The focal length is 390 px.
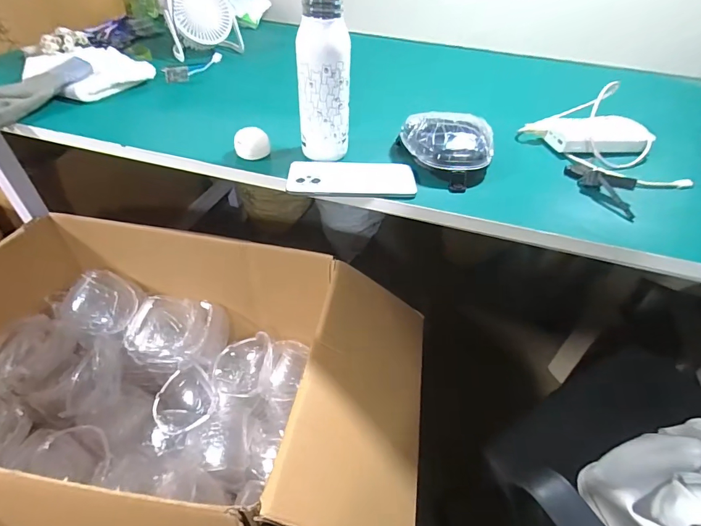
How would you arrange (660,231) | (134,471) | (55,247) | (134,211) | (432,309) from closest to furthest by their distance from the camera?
(660,231) < (134,471) < (55,247) < (134,211) < (432,309)

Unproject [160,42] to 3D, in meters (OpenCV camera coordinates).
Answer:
(-0.418, -0.486, 0.877)

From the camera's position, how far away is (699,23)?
871 mm

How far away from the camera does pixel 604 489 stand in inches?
20.17

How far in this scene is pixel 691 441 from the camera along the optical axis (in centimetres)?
54.8

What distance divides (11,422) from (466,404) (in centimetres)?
113.1

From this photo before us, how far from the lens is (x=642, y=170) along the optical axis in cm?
62.0

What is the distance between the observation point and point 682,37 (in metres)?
0.91

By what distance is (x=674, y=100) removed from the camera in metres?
0.85

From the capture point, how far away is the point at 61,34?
2.618 feet

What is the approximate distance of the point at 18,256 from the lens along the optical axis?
78.4cm

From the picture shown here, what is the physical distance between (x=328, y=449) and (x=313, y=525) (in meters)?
0.09

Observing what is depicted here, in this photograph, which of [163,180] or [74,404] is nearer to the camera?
[74,404]

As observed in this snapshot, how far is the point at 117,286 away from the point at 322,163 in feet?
1.95

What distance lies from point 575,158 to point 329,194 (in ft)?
1.19

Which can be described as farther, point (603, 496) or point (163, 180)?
point (163, 180)

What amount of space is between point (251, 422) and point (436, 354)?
72.1cm

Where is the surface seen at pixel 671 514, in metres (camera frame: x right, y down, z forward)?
(0.389, 0.305, 0.467)

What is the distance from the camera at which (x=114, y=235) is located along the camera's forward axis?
2.871 ft

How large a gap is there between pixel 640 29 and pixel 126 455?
5.151 feet

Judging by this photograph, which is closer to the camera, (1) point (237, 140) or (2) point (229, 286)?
(1) point (237, 140)

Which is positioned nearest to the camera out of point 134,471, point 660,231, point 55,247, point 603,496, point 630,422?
point 603,496

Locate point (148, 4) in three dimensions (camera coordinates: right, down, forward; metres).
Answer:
(-0.528, -0.677, 1.040)
